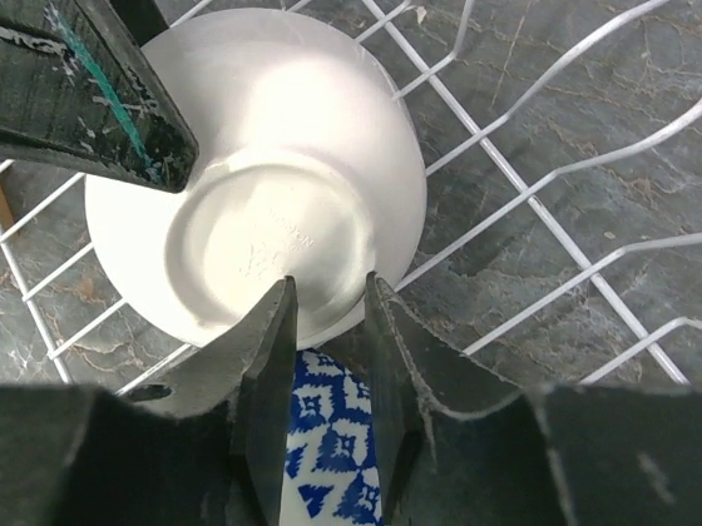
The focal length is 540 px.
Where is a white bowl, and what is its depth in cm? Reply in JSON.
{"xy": [302, 201], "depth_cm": 14.0}
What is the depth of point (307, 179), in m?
0.137
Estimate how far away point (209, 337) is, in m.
0.156
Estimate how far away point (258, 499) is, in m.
0.084
